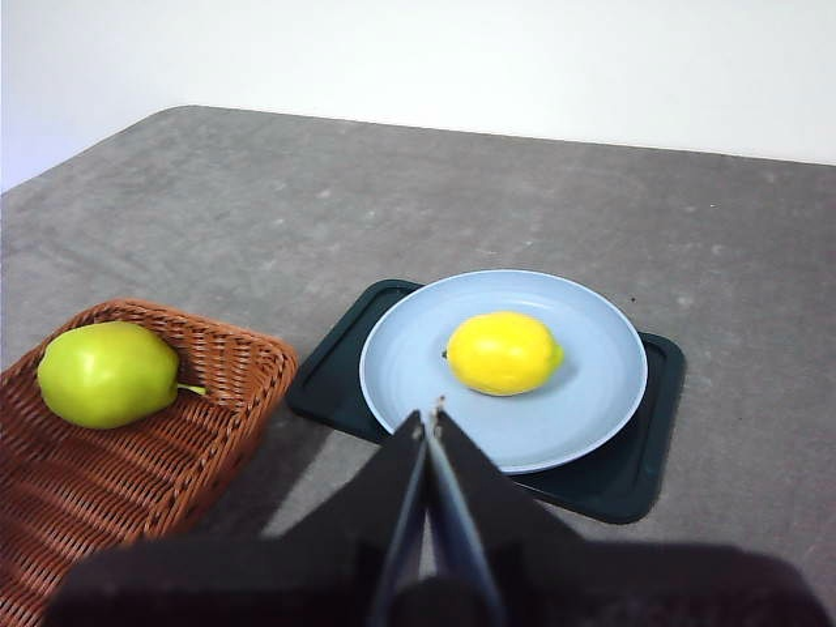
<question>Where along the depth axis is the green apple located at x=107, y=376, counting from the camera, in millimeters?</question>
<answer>Its depth is about 384 mm.</answer>
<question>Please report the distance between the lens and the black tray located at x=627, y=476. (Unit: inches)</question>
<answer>About 14.4 in.</answer>
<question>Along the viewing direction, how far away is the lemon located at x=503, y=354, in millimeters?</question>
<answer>Roughly 385 mm from the viewpoint.</answer>
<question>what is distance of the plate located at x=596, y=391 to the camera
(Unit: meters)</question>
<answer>About 0.411 m from the camera.</answer>
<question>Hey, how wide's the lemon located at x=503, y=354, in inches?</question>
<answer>3.1 in or so.</answer>
